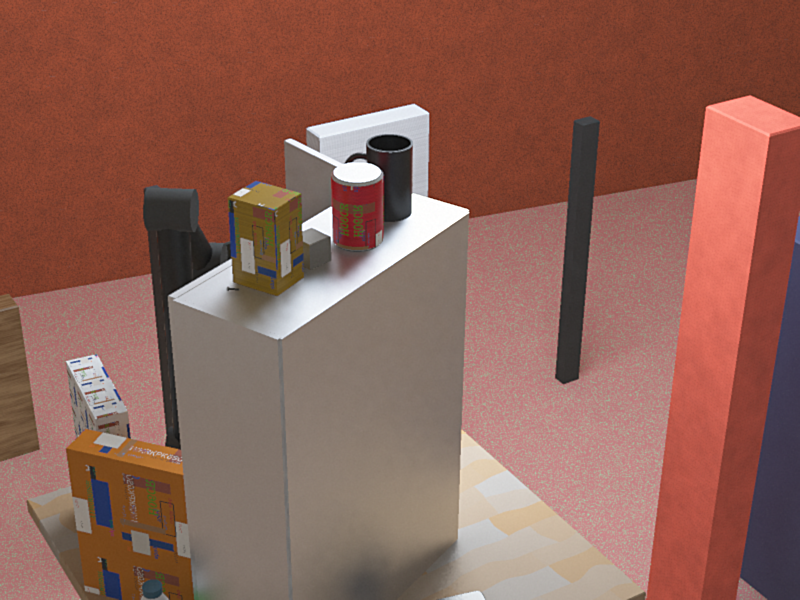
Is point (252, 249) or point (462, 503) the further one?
point (462, 503)

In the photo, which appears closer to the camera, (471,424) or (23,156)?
(471,424)

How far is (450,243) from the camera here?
208.4 cm

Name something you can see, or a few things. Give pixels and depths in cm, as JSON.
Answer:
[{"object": "box", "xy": [266, 237], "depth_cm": 183.6}, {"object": "block", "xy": [316, 248], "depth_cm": 193.1}]

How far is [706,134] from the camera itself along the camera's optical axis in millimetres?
2868

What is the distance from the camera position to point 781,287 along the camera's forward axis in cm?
294.2

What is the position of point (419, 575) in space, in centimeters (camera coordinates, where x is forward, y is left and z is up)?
(232.6, -3.3, -46.2)

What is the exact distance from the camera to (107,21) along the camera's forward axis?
4.588 metres

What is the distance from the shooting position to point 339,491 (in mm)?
2015

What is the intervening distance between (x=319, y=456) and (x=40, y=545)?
204.3cm

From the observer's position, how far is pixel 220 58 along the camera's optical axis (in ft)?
15.737

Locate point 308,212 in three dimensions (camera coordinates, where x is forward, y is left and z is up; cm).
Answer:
(235.7, 15.6, 14.9)

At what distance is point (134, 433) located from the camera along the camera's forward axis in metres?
4.199

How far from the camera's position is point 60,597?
11.681ft

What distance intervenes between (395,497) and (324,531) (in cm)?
19.1

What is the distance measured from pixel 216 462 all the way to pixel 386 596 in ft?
1.479

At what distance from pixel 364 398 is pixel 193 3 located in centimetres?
297.5

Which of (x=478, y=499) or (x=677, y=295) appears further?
(x=677, y=295)
